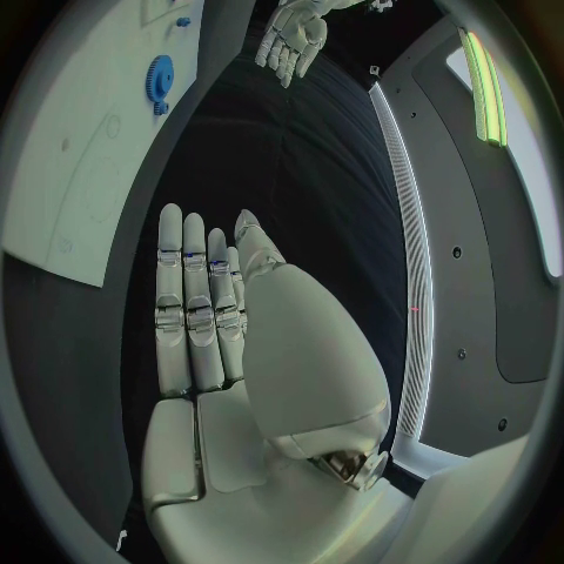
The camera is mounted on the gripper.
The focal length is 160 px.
Input: From the viewpoint of this shot, is the spot at (405, 287) under 50 centimetres away?
Output: No.
Input: I'd like to know which is nearer the camera: the spot at (403, 239) or the spot at (411, 347).
Output: The spot at (411, 347).
Input: What's the camera's distance to the spot at (398, 174)? No need to be exact. Spell it out.
Output: One hundred thirty centimetres.
Input: I'm trying to tell which is farther from the camera, the spot at (159, 206) or the spot at (394, 220).
Output: The spot at (394, 220).
Input: What's the depth to the spot at (196, 195)? No need to be exact. Spell it out.
Output: Fifty-two centimetres.
Input: Calculate the distance from the spot at (403, 239) to the spot at (159, 206). No need to be exact. Spell it out.
Output: One hundred sixty-nine centimetres.
